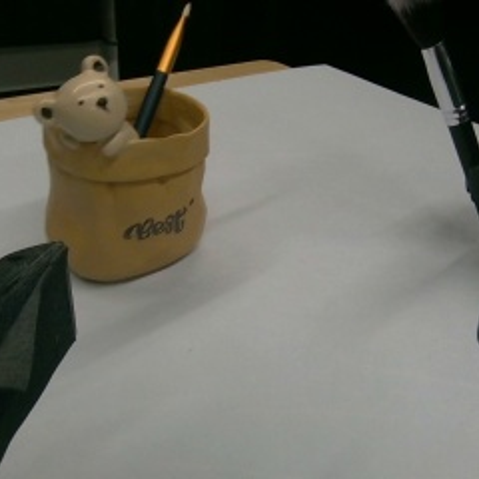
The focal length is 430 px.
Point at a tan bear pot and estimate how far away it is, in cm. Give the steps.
Location: (126, 200)
Opposite edges: (51, 186), (201, 183)
Apparent size = sqrt((201 - 51)^2 + (186 - 183)^2) = 150 px
Real size ≈ 7.1 cm
Depth = focal length * real size / apparent size = 430 * 7.1 / 150 = 20.4 cm
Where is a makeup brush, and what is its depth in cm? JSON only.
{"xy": [430, 32], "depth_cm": 22.1}
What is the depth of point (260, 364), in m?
0.194
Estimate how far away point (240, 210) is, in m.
0.290
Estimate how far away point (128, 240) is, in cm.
20.5
